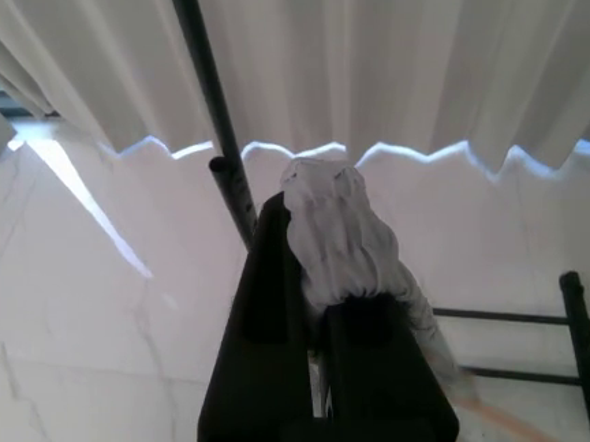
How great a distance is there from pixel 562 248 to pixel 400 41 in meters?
0.70

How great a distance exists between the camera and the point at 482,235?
4.196 feet

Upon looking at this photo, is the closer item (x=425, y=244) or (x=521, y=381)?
(x=521, y=381)

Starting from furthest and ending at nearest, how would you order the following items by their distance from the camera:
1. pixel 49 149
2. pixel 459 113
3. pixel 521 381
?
pixel 49 149 → pixel 459 113 → pixel 521 381

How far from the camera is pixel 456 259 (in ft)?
4.10

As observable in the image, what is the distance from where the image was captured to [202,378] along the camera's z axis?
1130 millimetres

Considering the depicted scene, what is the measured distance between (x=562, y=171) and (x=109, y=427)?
4.736 ft

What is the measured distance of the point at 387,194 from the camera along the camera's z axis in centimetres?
136.6

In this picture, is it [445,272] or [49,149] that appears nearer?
[445,272]

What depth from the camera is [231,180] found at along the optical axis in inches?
22.91

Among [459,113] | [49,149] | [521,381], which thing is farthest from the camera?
[49,149]

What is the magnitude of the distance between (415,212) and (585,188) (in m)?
0.48

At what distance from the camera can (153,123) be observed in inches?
56.27

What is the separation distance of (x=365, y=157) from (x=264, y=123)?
0.34 m

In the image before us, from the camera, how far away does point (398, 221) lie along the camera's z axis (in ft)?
4.32

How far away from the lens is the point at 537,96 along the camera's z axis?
3.715ft

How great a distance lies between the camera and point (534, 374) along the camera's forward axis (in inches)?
42.77

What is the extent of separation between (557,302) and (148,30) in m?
1.25

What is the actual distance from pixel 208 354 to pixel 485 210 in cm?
87.8

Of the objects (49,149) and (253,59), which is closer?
(253,59)

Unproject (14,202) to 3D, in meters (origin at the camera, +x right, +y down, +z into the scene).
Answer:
(-0.973, -0.063, 1.460)

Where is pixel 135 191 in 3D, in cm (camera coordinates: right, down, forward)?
(-53.1, -9.7, 144.3)

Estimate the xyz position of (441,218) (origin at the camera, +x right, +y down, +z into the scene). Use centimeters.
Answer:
(42.1, -0.5, 131.2)
